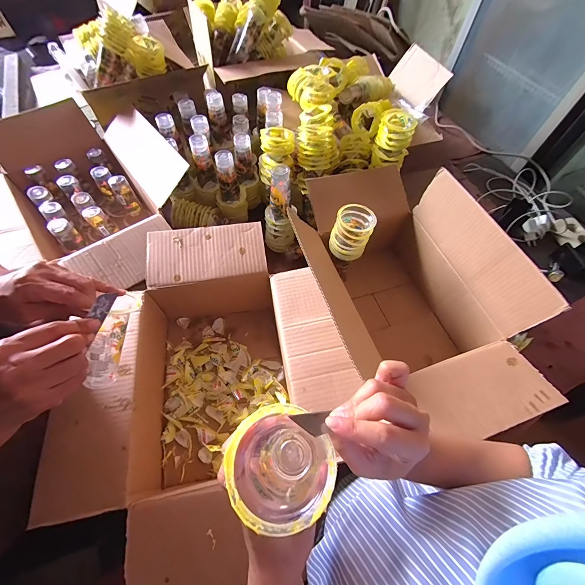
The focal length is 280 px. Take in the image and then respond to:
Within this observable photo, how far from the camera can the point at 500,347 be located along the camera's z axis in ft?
1.635

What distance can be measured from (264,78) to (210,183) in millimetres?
490

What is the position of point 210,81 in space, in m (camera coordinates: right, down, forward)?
(-0.279, -0.724, 0.962)

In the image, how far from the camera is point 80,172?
2.386 ft

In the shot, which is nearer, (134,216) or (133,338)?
(133,338)

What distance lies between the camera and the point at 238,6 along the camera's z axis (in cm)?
91.2

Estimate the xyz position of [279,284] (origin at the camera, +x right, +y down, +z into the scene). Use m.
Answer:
(-0.025, -0.015, 0.541)

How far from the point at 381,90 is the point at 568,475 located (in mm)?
976

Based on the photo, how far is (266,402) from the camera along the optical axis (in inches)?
21.25

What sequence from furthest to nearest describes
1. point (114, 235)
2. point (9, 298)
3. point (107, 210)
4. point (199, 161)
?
point (107, 210), point (199, 161), point (114, 235), point (9, 298)

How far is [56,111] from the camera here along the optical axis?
70.1 centimetres

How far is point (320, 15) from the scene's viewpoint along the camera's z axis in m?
1.148

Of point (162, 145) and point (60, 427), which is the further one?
point (162, 145)

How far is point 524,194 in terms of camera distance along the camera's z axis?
0.917 meters

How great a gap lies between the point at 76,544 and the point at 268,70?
1666 millimetres

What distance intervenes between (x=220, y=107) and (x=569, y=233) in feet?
3.365

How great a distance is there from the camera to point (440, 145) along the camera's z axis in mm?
1093

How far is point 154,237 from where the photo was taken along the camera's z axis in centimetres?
55.5

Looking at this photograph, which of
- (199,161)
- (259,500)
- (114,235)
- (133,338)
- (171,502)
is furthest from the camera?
(199,161)

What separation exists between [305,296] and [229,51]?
36.23 inches

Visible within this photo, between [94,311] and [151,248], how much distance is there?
10.53 inches

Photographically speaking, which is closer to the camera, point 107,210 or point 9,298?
point 9,298

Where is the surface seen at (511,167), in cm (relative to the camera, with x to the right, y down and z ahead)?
(80.1, -45.8, 102.7)
